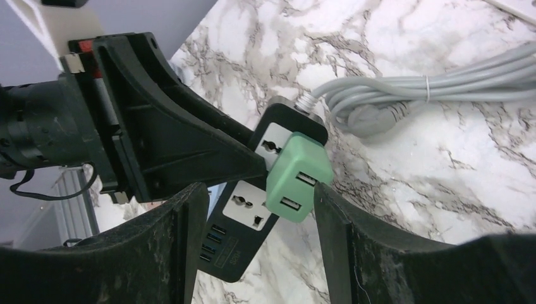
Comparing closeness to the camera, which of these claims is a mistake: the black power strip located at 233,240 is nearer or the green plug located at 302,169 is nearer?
the black power strip is nearer
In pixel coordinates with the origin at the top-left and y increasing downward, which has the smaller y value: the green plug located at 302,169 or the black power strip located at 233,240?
the green plug
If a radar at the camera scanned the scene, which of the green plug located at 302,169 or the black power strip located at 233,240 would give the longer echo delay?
the black power strip
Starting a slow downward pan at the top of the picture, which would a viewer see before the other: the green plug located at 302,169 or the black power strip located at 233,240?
the green plug
